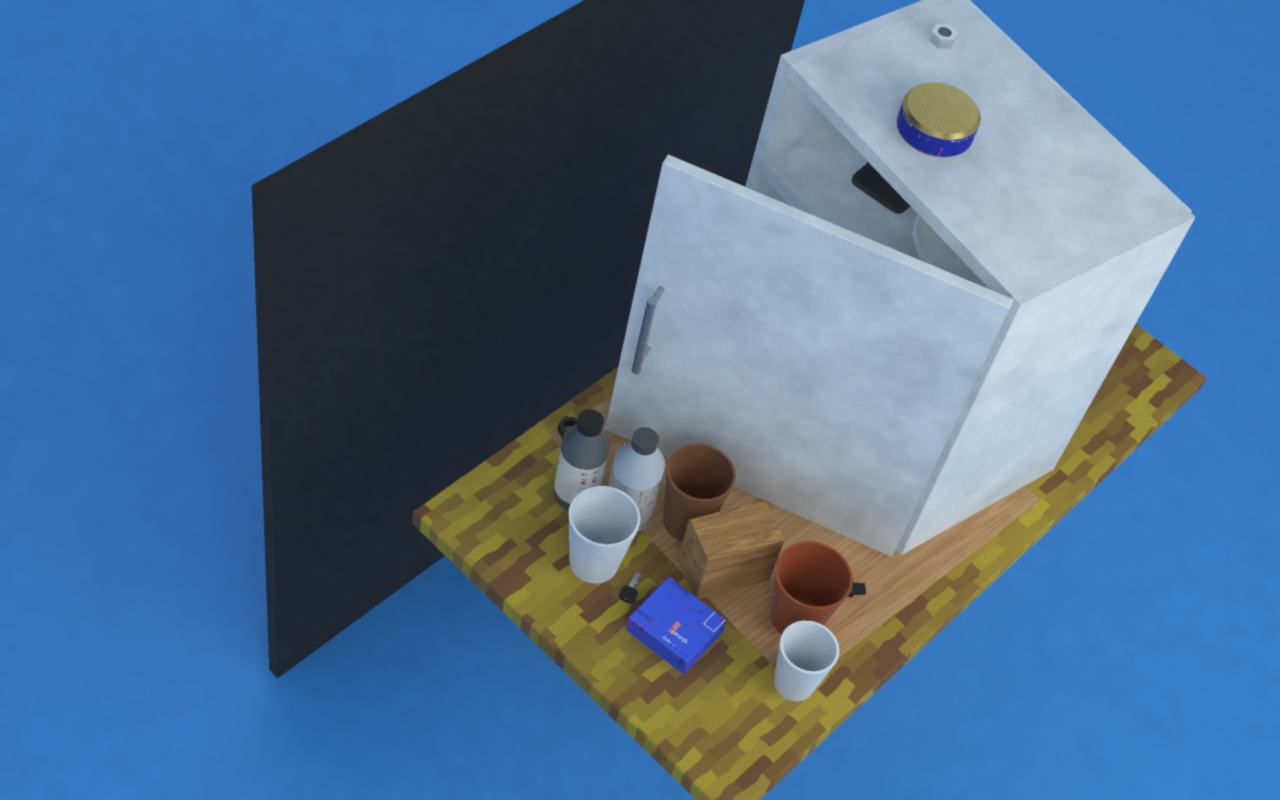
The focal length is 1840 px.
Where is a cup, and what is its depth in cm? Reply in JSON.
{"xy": [809, 584], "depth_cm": 213.7}
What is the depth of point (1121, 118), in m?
3.895
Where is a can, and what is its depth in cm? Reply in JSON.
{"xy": [938, 119], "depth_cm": 193.5}
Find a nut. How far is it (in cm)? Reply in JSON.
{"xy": [943, 36], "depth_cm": 204.9}
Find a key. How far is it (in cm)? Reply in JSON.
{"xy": [630, 590], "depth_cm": 212.5}
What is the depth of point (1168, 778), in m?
2.952
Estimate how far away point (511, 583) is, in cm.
211.2
